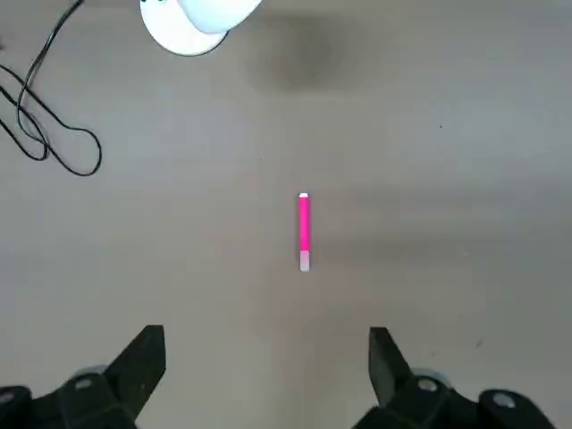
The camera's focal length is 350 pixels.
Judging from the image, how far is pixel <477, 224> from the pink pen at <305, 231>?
29.7 cm
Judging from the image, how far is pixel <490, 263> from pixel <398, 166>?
23.9 cm
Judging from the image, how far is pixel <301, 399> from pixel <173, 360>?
24.6 cm
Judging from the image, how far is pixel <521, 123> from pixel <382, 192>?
25.3 cm
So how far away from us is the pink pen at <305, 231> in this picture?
58.4 cm
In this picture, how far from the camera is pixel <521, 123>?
56.6 cm
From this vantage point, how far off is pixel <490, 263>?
60.4 cm
